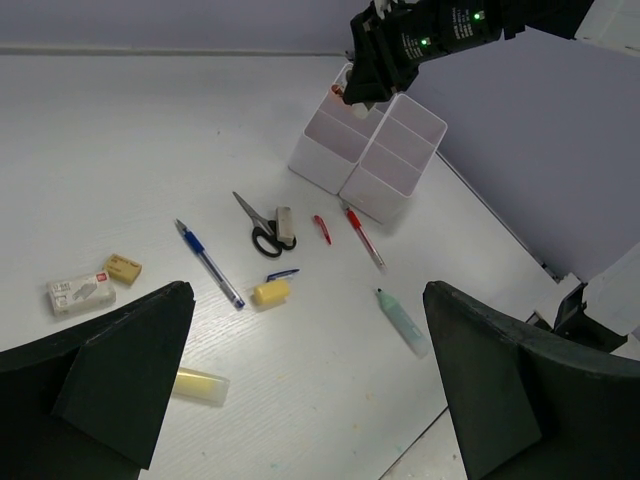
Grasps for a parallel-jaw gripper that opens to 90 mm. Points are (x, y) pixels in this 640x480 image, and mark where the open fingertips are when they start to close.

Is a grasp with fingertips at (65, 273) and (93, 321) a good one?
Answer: Yes

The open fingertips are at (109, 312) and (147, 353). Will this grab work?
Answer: No

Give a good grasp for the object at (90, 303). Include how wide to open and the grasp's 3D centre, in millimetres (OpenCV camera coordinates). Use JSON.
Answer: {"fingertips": [[84, 269], [116, 310]], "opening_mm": 56, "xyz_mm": [-222, 44, 387]}

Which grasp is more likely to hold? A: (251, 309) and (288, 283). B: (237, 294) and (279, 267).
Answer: A

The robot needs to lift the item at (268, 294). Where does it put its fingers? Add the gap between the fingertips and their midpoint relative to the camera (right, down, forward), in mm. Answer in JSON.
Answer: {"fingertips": [[262, 279], [278, 310]], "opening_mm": 44, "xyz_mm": [-63, 58, 465]}

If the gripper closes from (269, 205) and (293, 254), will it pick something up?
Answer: Yes

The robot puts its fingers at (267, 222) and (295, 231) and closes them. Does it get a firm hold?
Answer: Yes

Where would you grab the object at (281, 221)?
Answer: [[266, 226], [296, 230]]

